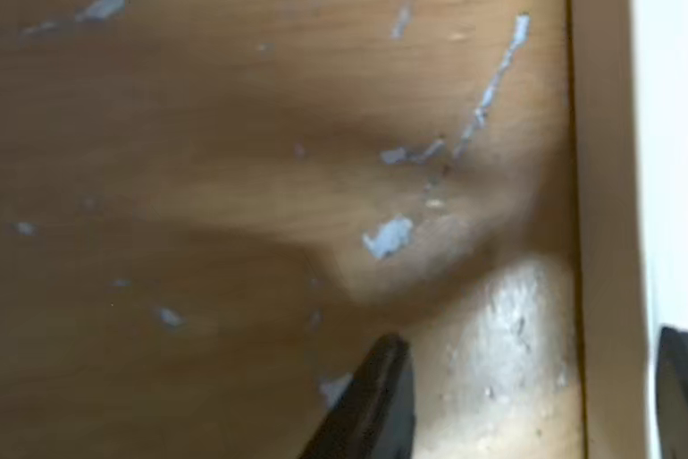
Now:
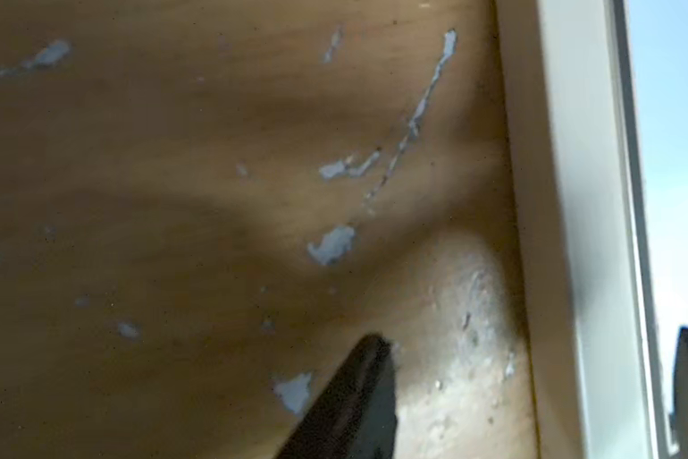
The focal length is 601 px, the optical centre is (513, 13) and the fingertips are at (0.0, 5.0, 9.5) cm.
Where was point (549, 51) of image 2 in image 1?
[635, 44]
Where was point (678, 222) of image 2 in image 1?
out of view
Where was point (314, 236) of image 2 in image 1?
[371, 226]
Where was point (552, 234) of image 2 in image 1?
[624, 236]
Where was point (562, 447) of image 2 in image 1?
out of view
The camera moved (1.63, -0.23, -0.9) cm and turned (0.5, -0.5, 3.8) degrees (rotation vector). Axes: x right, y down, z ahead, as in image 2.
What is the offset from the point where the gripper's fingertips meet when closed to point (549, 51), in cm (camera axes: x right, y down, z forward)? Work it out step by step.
Same point in image 1: (635, 44)
Lens distortion: small
With the camera's turn undone = (635, 44) rotated by (-0.5, 0.5, -3.8) degrees = (642, 41)
Disparity in x = 642 - 549 = 93 px
Pixels from centre = 642 - 513 = 129 px
Depth = (focal length × move right - pixels from centre × move ahead) / disparity = (601 × 1.63 - 129 × (-0.9)) / 93 = (979.63 - (-116.1)) / 93 = 1095.73 / 93 = 11.8 cm
Right of the camera = (x - centre x) × depth / focal length = (549 - 513) × 11.8 / 601 = 0.7 cm
Down from the camera = (y - centre y) × depth / focal length = (51 - 13) × 11.8 / 601 = 0.7 cm
Offset = (right, down, depth) - fingertips = (0.7, 0.7, 11.8) - (0.0, 5.0, 9.5) = (0.7, -4.3, 2.3) cm
Between the fingers? no
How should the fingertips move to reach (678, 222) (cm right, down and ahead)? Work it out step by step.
Same point in image 1: out of view, so can't triangulate
Depth by eye ≈ 13.6 cm
Right of the camera ≈ 3.7 cm
Down from the camera ≈ 4.4 cm
Offset = (right, down, depth) - fingertips = (3.7, 4.4, 13.6) - (0.0, 5.0, 9.5) = (3.7, -0.6, 4.1) cm
Between the fingers? no
